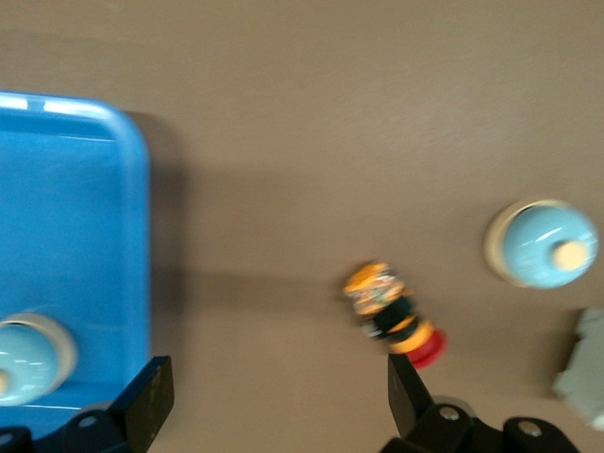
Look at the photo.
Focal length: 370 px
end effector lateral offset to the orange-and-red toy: right 6.4 centimeters
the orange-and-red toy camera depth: 25.1 centimeters
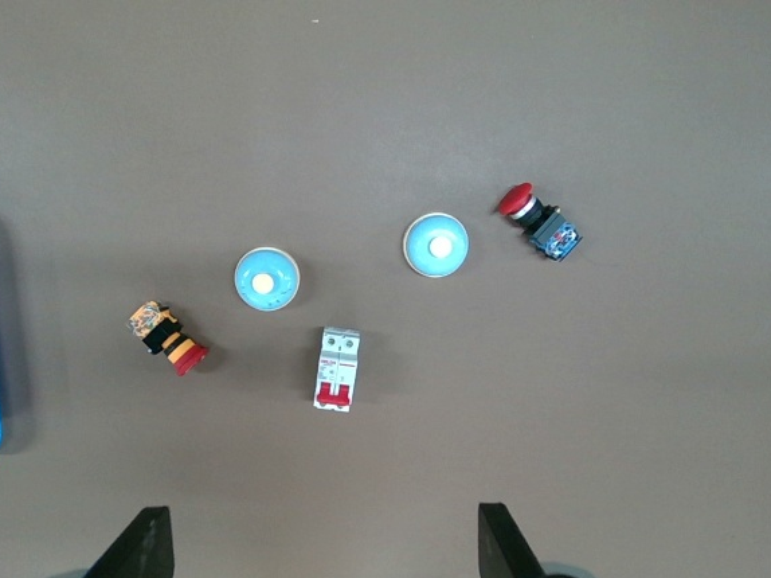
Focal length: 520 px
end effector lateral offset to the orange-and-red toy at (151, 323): left 18.9 centimeters
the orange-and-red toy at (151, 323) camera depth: 50.8 centimeters
